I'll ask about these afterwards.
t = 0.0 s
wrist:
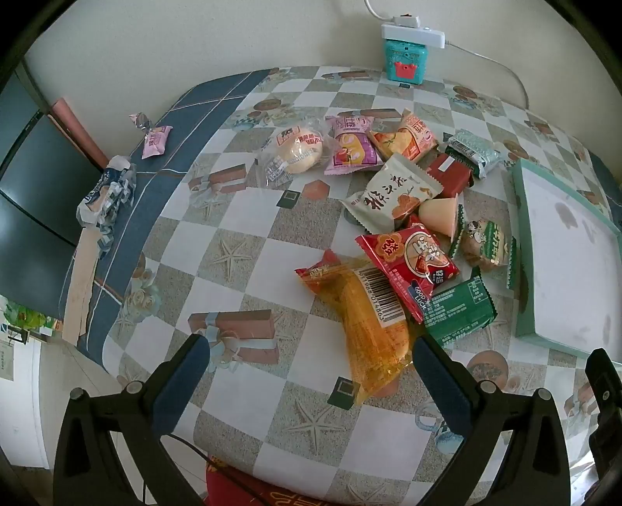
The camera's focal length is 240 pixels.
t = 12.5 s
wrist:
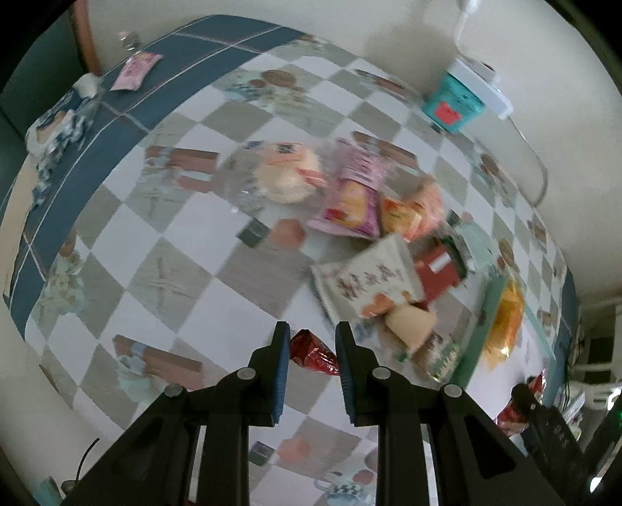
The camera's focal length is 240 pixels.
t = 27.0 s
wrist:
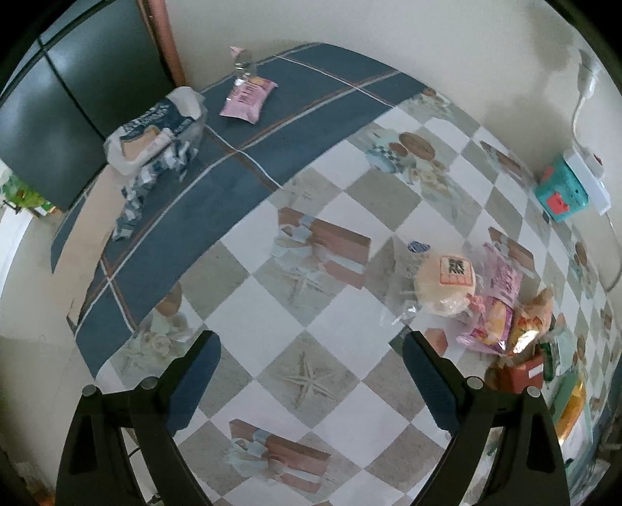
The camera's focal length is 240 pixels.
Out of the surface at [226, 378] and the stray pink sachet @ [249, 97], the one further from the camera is the stray pink sachet @ [249, 97].
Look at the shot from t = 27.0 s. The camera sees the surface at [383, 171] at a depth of 9.6 inches.
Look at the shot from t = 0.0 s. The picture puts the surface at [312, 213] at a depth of 9.7 inches.
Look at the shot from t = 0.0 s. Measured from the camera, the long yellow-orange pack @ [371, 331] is 6.0 inches away.
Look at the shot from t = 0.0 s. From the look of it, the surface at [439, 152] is 9.9 inches from the camera.
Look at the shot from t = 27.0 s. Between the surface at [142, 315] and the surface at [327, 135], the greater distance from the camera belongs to the surface at [327, 135].
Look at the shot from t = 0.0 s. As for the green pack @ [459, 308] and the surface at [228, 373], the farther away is the surface at [228, 373].
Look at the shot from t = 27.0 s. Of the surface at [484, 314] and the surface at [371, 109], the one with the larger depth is the surface at [371, 109].
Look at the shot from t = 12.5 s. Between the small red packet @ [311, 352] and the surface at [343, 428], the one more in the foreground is the small red packet @ [311, 352].
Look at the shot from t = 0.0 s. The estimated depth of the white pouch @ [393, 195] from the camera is 8.3 inches.
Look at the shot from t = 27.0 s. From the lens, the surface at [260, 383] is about 7.1 inches away.
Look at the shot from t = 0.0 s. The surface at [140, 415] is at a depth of 1.9 inches.
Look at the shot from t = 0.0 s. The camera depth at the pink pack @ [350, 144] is 9.1 inches.
